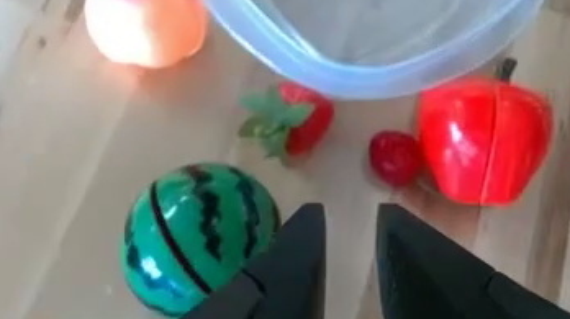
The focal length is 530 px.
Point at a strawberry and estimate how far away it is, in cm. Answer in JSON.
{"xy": [292, 118], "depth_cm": 23.1}
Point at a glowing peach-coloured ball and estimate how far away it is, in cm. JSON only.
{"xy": [146, 10], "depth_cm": 23.2}
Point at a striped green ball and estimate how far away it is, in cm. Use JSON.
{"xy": [203, 215], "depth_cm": 18.4}
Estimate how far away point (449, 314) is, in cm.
6.6
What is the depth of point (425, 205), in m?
0.252
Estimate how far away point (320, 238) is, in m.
0.089
